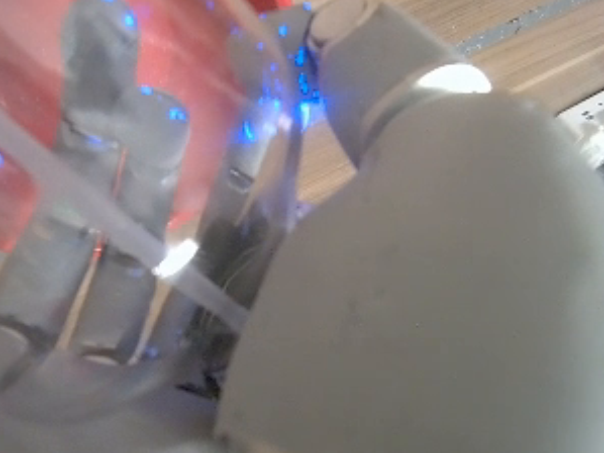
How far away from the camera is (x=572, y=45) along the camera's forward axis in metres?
0.55

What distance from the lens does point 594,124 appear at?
2.277 ft

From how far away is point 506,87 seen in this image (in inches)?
20.89

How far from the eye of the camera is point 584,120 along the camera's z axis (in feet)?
2.29

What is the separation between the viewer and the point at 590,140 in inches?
26.96
